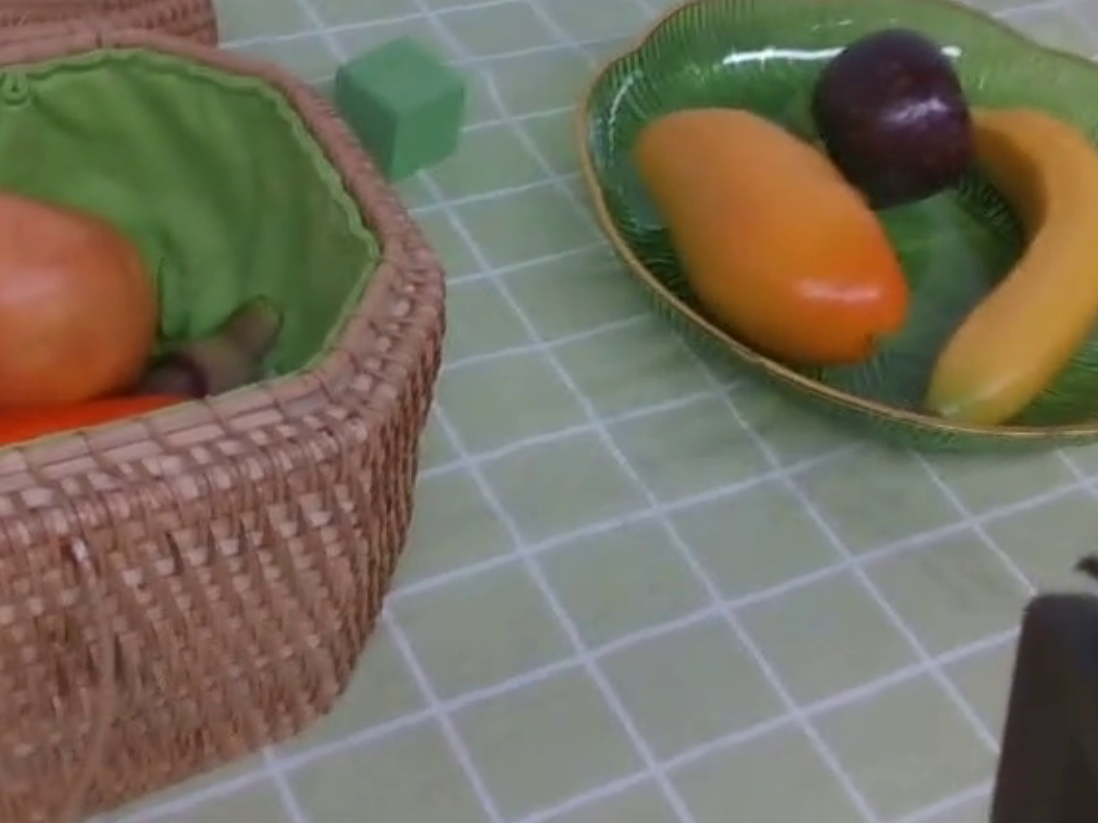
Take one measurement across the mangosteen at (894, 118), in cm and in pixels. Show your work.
Actual span ≈ 6.2 cm
Opposite edges: (856, 41), (931, 192)
Apparent span = sqrt((931 - 856)^2 + (192 - 41)^2) = 169 px
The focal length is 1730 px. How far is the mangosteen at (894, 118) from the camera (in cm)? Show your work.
Distance = focal length * actual span / apparent span = 1730 * 6.2 / 169 = 63.5 cm
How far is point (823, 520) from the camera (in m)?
0.563
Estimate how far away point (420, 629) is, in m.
0.507
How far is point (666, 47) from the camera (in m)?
0.674
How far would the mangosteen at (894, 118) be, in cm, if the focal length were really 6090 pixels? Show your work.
Distance = focal length * actual span / apparent span = 6090 * 6.2 / 169 = 223.4 cm
